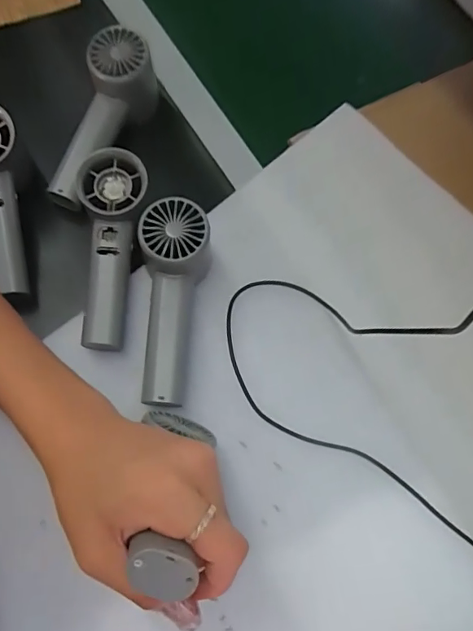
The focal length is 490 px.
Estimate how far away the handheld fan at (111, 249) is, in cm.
39.7
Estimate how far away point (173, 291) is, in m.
0.363
